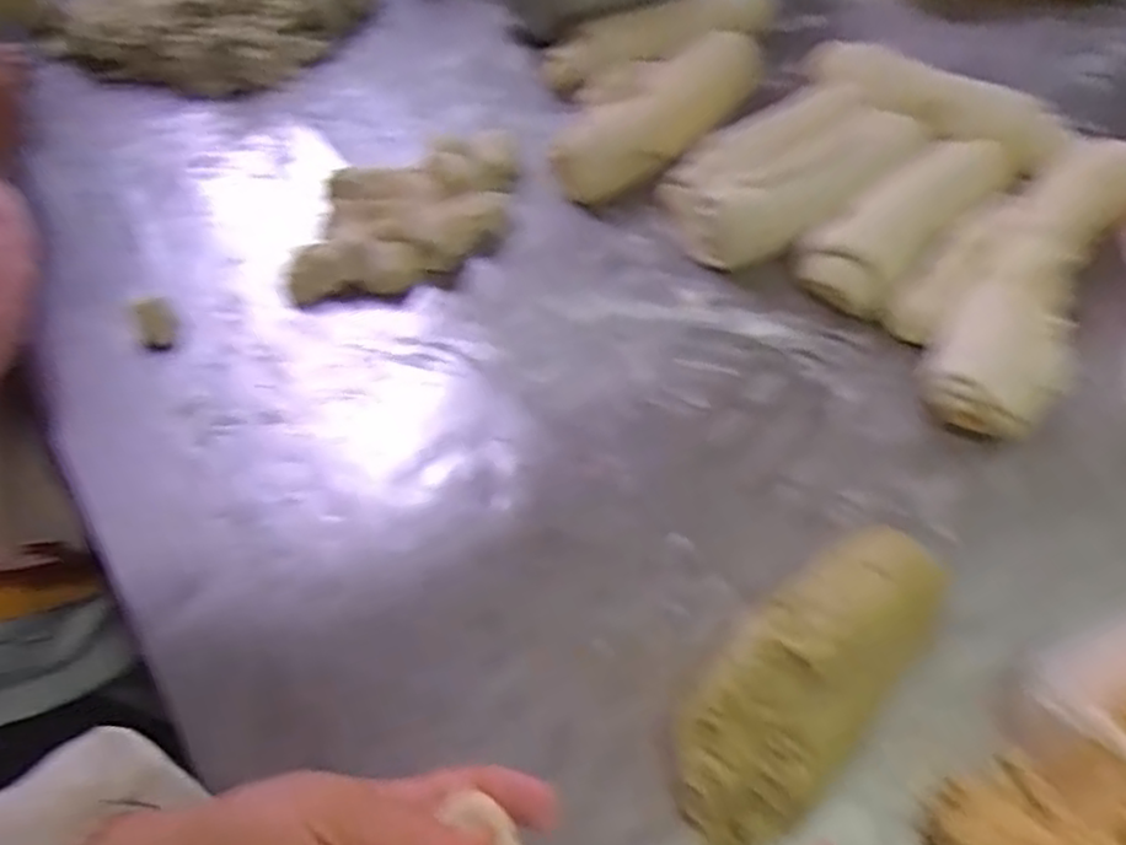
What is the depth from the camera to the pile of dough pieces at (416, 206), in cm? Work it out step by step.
Edges: (294, 256), (512, 187)
Physical size parallel to the image plane ≈ 17.9 cm
Size in pixels = sqrt((512 - 294)^2 + (256 - 187)^2) = 229 px
Focal length ≈ 850 px
Depth = focal length * physical size / size in pixels = 850 * 17.9 / 229 = 66.4 cm
